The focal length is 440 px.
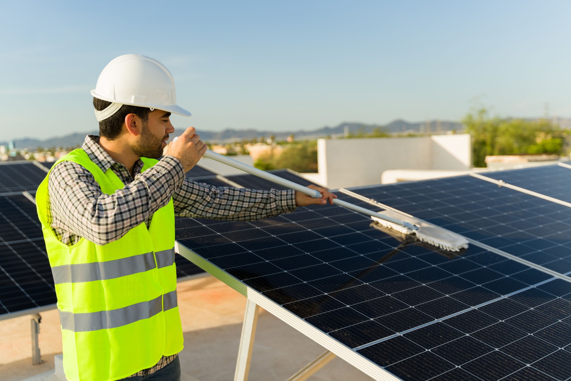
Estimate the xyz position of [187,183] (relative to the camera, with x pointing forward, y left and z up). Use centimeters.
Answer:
(333, 74, 5)

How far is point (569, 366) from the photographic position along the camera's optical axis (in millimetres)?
2879

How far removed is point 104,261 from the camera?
2.44 m

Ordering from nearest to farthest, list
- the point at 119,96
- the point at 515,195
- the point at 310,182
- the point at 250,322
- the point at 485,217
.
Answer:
the point at 119,96 → the point at 250,322 → the point at 485,217 → the point at 515,195 → the point at 310,182

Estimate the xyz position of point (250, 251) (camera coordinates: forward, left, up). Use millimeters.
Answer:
(4145, 329, -571)

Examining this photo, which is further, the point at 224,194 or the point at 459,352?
the point at 224,194

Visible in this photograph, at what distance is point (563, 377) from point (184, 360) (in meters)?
6.42

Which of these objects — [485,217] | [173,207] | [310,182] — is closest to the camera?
[173,207]

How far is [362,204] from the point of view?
6.00 meters

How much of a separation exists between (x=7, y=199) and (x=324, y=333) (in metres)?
8.94

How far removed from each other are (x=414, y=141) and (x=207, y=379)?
89.2 feet

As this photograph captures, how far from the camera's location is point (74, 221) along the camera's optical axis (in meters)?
2.12

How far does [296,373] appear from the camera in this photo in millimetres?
4531

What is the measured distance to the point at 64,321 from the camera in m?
2.56

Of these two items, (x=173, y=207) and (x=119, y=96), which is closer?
(x=119, y=96)

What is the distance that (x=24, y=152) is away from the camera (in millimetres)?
53625

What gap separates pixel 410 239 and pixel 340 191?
177 centimetres

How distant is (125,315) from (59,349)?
6997mm

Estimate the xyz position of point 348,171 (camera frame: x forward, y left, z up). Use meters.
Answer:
(29.97, -4.25, 1.28)

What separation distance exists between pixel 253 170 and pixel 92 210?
1.40 m

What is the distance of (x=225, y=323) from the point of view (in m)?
9.38

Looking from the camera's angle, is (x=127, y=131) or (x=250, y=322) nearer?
(x=127, y=131)

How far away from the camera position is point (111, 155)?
8.75ft
